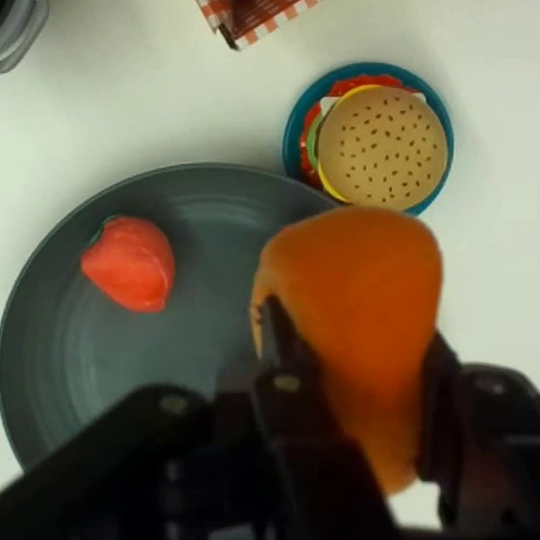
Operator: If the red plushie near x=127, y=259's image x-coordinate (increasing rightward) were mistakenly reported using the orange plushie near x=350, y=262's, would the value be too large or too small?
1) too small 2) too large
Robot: 2) too large
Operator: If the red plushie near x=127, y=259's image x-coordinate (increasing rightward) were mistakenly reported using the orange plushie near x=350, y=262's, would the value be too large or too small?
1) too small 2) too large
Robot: 2) too large
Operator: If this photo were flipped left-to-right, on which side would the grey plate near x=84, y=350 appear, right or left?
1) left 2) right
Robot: 2) right
